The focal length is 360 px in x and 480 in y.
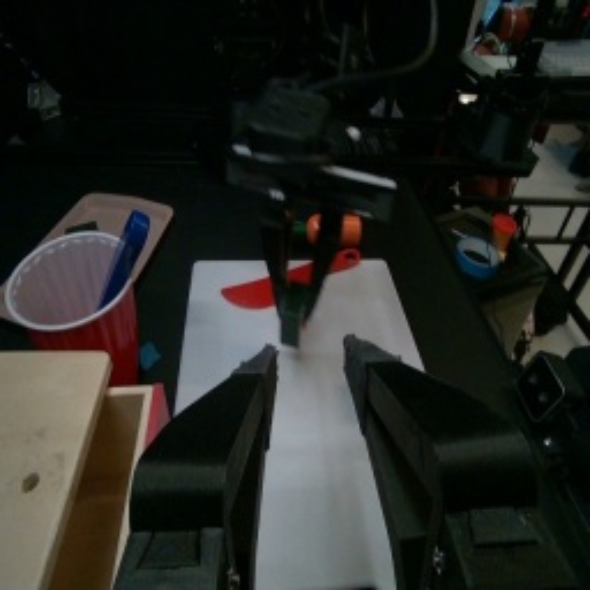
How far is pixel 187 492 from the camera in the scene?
0.07 metres

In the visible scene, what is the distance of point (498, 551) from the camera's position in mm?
65

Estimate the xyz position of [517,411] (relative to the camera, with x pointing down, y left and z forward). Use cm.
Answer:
(8.7, -23.5, 37.4)

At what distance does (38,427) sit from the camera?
0.21m

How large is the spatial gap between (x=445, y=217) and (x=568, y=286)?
120.6 centimetres

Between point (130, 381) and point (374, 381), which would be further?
point (130, 381)

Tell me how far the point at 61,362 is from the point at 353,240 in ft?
1.23

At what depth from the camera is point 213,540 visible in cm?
6.9

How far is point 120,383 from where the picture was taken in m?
0.32

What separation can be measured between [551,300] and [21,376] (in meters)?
1.93

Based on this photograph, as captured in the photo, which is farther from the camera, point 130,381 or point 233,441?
point 130,381

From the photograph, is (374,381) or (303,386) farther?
(303,386)

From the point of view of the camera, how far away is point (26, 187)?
0.56 metres

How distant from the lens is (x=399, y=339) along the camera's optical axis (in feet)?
1.38

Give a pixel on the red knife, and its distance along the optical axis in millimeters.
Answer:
[252, 293], 443 millimeters

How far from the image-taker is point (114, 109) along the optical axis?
745 mm

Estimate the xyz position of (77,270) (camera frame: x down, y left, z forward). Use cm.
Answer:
(-2.2, 20.5, 32.9)

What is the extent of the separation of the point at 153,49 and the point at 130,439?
0.67m
